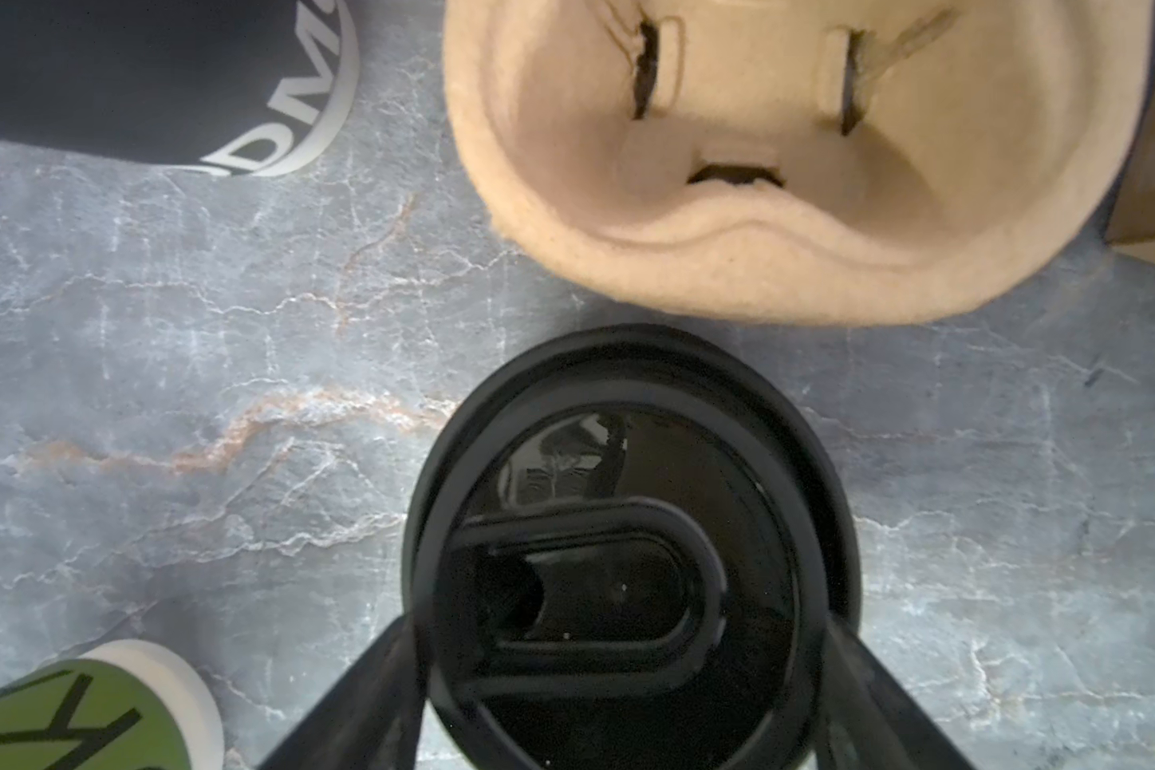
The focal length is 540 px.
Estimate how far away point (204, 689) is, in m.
0.172
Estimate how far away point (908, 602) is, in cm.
14.5
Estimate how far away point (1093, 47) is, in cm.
7.8
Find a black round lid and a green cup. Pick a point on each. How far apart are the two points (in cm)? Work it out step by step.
Black round lid: pixel (633, 565), depth ≈ 9.4 cm
Green cup: pixel (86, 751), depth ≈ 14.2 cm
Gap in the image plane ≈ 15.7 cm
Depth gap = 14.2 - 9.4 = 4.8 cm
Total distance = √(gap in the image plane² + depth gap²) = √(15.7² + 4.8²) = 16.4 cm
